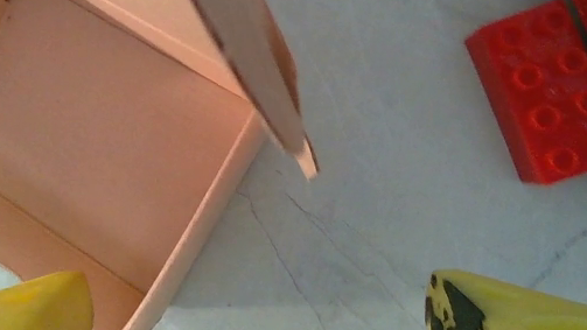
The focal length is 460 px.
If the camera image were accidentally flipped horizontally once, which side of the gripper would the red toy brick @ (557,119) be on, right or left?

Left.

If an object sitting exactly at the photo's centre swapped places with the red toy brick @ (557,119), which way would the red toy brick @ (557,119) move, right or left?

Left.

